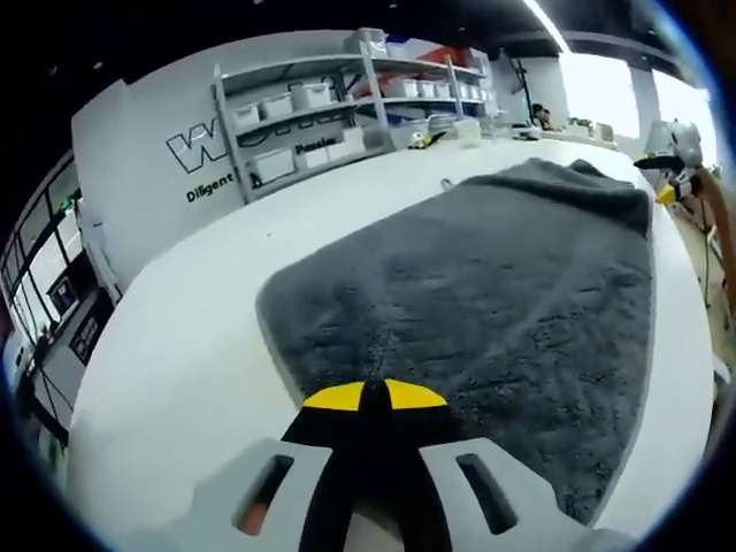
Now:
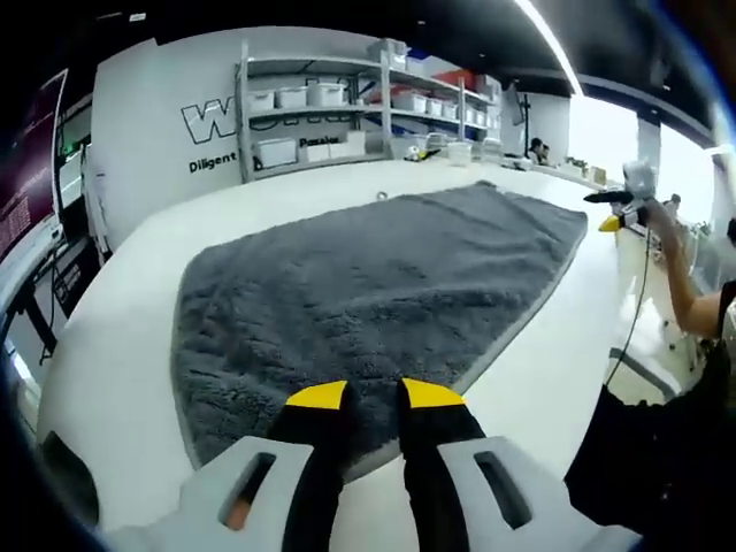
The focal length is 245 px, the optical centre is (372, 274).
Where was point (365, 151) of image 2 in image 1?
[364, 147]
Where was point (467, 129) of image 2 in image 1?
[464, 106]
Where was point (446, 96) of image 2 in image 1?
[436, 75]
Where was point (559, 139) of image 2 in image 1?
[557, 101]
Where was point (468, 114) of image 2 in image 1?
[462, 90]
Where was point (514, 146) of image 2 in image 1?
[517, 115]
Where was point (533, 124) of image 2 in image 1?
[531, 90]
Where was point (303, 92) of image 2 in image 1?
[287, 99]
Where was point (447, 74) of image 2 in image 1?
[432, 53]
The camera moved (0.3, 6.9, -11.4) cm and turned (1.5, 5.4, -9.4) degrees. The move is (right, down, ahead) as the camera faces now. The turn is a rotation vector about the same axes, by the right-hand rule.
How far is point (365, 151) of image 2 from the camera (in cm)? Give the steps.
In image 1: (364, 147)
Lens distortion: too large to triangulate
Estimated depth ≈ 266.3 cm
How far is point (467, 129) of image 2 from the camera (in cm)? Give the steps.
In image 1: (464, 106)
Lens distortion: too large to triangulate
Estimated depth ≈ 394.3 cm
